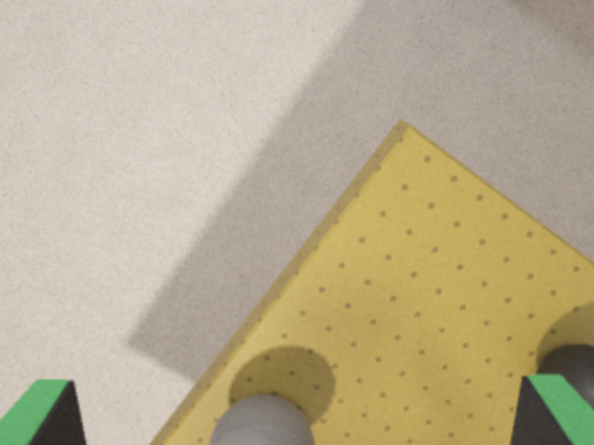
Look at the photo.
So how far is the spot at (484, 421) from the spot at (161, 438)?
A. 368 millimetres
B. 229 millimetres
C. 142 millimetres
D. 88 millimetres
B.
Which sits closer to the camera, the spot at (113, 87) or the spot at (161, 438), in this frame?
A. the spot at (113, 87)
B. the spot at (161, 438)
B.
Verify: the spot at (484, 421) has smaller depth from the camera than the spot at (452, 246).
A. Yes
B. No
B.
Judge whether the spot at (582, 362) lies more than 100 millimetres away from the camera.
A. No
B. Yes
B.
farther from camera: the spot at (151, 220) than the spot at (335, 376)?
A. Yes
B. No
A.
